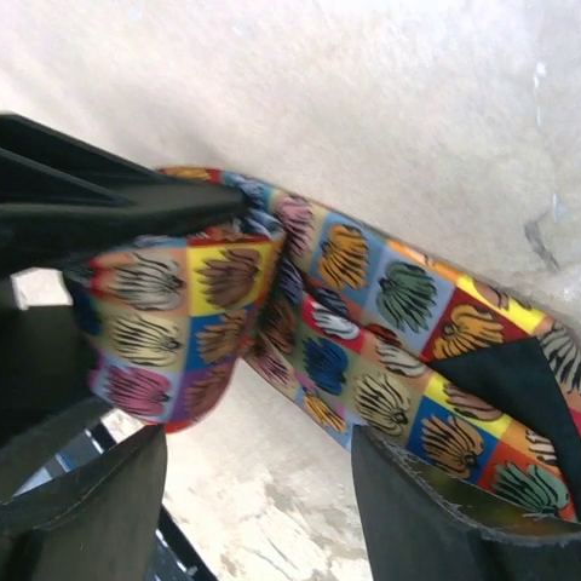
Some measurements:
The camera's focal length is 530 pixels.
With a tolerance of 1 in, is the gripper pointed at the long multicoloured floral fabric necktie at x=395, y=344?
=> no
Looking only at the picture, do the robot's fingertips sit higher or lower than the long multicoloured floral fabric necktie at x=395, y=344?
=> lower
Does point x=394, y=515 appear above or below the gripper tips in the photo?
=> below
